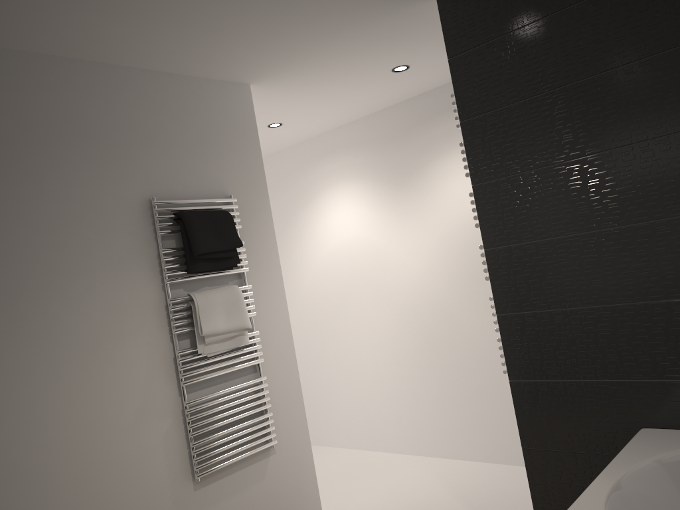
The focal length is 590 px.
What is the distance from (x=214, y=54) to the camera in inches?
109

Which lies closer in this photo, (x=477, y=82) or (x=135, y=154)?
(x=477, y=82)

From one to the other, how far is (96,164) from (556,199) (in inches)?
75.4

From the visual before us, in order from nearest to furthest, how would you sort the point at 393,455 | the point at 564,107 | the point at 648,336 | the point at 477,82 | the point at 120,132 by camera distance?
the point at 648,336 < the point at 564,107 < the point at 477,82 < the point at 120,132 < the point at 393,455

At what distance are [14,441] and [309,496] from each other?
1.53 meters

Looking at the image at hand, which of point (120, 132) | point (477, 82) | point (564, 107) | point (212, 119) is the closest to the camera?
point (564, 107)

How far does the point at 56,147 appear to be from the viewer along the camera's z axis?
2427 mm

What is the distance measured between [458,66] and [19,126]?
1.81 metres

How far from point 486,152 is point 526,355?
2.81 feet

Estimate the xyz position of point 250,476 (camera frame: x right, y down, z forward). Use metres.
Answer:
(-0.43, 1.16, 2.84)

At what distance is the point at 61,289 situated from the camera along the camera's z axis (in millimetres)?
2346

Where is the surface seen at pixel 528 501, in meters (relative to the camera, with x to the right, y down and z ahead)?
(1.04, 1.47, 3.25)

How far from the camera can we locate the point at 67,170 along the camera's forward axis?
2.45 metres

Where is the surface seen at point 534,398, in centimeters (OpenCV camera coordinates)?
(79, 67, 240)

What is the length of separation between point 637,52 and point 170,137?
6.63 feet

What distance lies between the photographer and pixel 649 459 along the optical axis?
1.84 metres

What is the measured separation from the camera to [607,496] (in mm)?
1650

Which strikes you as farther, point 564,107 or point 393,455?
point 393,455

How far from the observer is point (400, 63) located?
11.0 feet

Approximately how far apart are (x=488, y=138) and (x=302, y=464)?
191 cm

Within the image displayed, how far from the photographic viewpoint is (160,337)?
262 centimetres

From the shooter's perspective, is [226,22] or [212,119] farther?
[212,119]

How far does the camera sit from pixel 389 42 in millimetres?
3016
